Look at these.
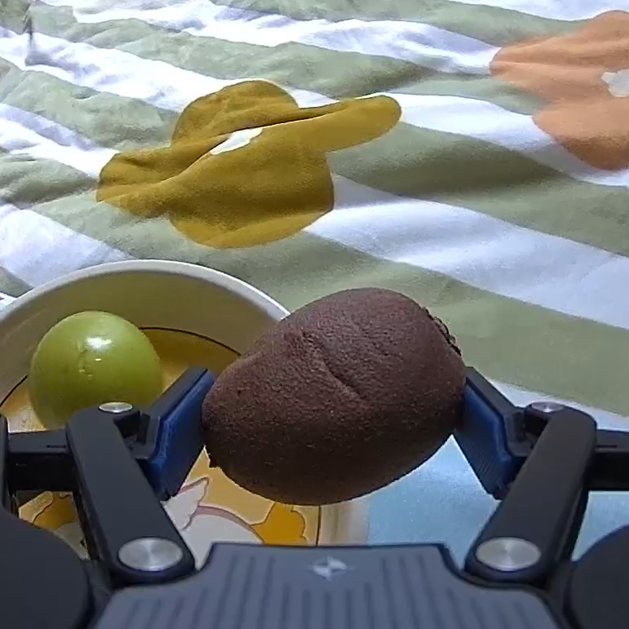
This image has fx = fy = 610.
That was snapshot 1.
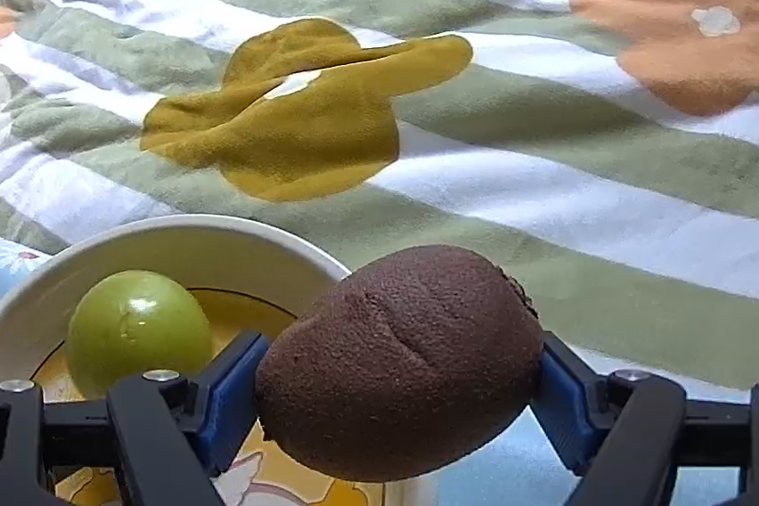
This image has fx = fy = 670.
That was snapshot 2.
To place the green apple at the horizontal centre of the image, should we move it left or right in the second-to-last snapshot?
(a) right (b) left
(a) right
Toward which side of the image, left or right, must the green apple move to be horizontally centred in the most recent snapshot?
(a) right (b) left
(a) right
